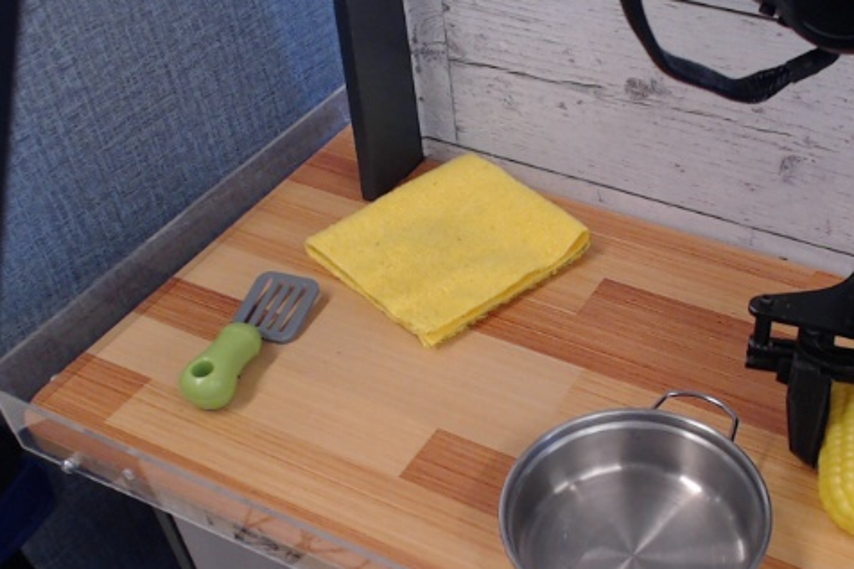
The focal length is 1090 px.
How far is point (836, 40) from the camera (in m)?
0.28
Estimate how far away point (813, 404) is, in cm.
41.5
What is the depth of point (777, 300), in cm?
41.0
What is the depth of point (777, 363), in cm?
41.8
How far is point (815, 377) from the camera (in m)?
0.41
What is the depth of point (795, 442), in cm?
43.0
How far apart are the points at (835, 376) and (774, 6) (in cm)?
15.6
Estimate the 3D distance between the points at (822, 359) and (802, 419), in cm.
2.7
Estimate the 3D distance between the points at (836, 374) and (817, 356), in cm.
1.4
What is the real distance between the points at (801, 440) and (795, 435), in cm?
0.3
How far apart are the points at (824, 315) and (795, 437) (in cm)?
5.3
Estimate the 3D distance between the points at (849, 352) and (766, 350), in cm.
3.1
